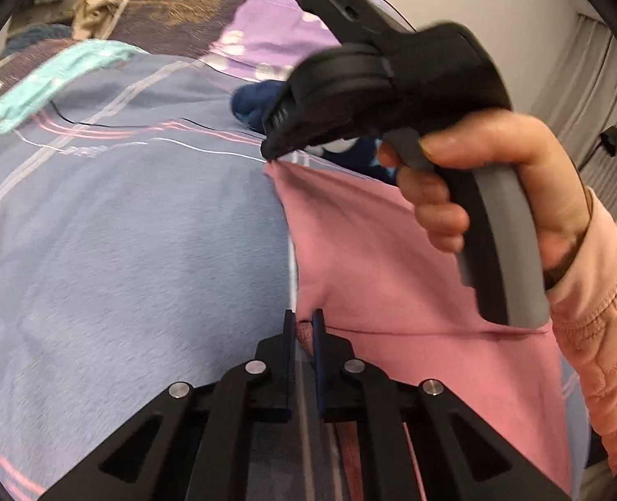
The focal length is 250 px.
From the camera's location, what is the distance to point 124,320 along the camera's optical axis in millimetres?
93

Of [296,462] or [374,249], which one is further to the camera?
[374,249]

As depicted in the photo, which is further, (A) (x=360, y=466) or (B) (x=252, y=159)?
(B) (x=252, y=159)

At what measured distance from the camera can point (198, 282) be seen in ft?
0.401

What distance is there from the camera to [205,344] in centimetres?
10.3

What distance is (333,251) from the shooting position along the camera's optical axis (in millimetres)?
158

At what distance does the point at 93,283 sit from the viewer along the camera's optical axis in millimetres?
97

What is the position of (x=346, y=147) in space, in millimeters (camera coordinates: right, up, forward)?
(50, 137, 316)

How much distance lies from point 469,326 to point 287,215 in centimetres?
15.8

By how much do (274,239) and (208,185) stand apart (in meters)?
0.070

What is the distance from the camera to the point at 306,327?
0.119m

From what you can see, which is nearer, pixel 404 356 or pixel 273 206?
pixel 404 356

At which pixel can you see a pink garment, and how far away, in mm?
(374,274), 155 mm

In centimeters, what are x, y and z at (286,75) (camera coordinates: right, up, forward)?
(-7.2, 57.9, 69.2)

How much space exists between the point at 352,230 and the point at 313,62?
0.126m

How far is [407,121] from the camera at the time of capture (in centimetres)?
8.1

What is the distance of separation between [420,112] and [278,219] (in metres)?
0.124

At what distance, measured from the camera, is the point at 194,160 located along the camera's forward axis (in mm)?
193

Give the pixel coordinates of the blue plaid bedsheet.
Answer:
[123,241]
